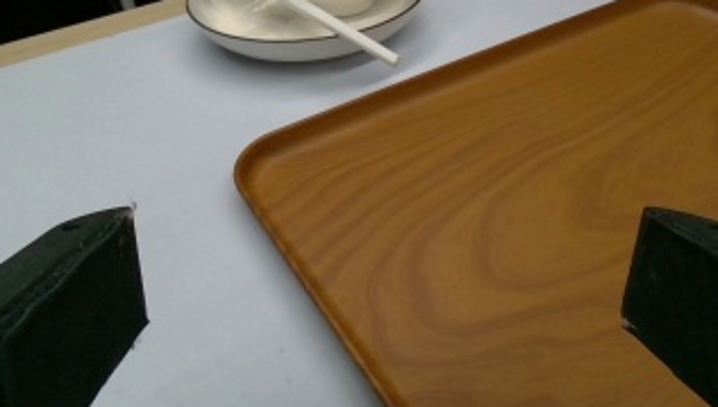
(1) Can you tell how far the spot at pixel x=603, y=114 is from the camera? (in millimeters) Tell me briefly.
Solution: Around 291 mm.
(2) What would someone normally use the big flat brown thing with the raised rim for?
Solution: carrying food or dishes
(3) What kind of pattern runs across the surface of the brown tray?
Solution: curved wood grain
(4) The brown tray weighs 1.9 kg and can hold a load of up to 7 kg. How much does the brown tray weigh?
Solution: The brown tray weighs 1.9 kg.
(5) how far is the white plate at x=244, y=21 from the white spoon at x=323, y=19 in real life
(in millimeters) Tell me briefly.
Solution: About 101 mm apart.
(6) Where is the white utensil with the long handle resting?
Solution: The white utensil is resting on the white dish, with its handle sticking out over the rim.
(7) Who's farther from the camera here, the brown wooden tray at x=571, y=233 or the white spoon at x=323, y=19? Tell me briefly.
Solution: The white spoon is the more distant one.
